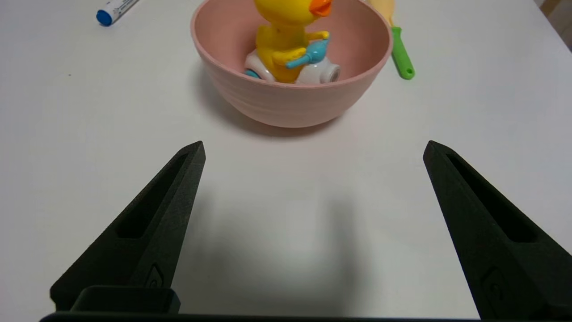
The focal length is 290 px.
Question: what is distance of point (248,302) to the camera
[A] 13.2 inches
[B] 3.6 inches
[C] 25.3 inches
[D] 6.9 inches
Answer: D

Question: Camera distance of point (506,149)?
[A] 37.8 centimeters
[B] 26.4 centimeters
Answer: B

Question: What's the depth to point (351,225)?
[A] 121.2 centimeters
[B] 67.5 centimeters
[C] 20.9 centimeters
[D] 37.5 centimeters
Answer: C

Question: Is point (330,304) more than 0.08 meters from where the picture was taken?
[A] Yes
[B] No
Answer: A

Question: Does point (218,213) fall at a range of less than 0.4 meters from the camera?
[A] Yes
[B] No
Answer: A

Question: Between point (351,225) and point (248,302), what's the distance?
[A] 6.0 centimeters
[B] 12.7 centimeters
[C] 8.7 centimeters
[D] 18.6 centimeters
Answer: C

